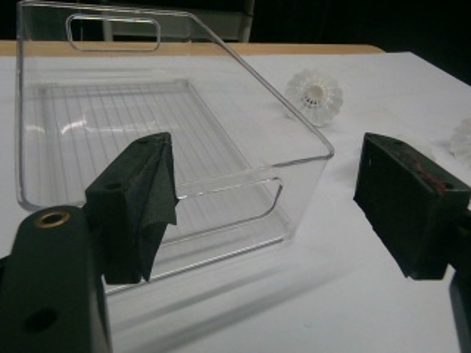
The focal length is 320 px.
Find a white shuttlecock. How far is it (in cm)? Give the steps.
Position in the image: (312, 93)
Opposite edges: (296, 74), (336, 113)
Apparent size = √((336 − 296)² + (113 − 74)²) = 56 px
True size ≈ 6.2 cm
Distance from the camera = focal length × true size / apparent size = 320 × 6.2 / 56 = 35.4 cm
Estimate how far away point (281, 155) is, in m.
0.239
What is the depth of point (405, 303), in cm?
21.0
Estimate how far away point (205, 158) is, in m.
0.282
